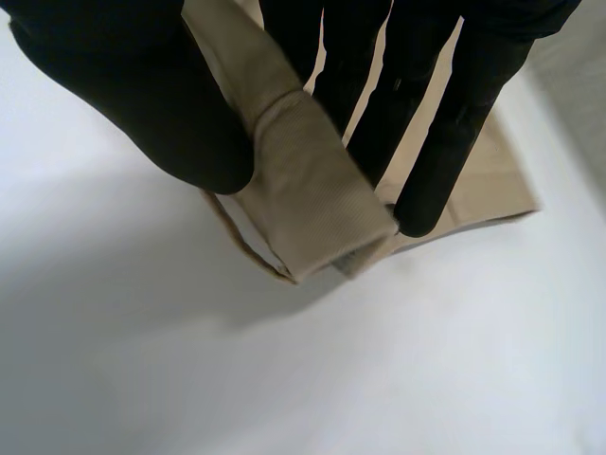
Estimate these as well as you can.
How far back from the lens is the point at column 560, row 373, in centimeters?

30.0 cm

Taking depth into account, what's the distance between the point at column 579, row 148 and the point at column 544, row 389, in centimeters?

45.5 cm

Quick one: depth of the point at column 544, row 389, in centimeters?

28.1 cm

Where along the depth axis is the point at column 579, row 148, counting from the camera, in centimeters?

57.5 cm

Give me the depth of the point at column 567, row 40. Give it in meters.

0.566 m

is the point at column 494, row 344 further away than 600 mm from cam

No

